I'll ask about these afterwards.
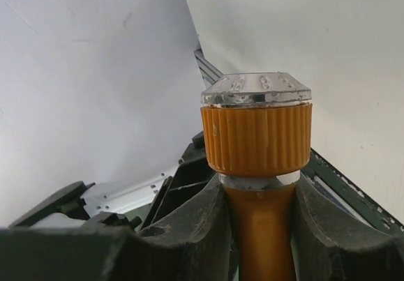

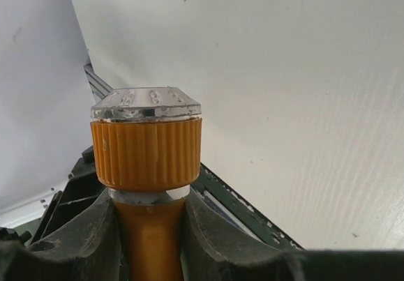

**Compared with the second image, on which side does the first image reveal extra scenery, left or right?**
Left.

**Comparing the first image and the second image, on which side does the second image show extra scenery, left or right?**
Right.

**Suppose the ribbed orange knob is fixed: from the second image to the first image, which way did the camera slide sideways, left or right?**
Left.

